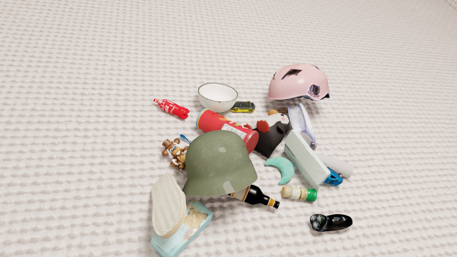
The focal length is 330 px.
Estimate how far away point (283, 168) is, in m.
1.117
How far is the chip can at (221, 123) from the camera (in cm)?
113.4
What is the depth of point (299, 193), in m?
1.050
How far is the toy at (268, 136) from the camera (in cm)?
119.2
